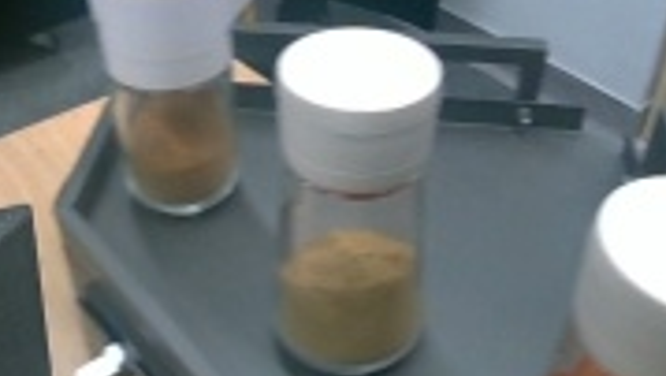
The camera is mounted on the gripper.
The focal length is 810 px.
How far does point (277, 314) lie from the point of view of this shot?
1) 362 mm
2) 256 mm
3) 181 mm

1)

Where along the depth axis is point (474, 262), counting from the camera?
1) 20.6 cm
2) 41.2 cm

2)

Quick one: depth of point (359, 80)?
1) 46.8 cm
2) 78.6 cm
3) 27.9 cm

3)

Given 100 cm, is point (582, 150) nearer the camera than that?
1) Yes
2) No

1)

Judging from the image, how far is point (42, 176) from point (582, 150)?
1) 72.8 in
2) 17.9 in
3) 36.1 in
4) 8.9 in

2)

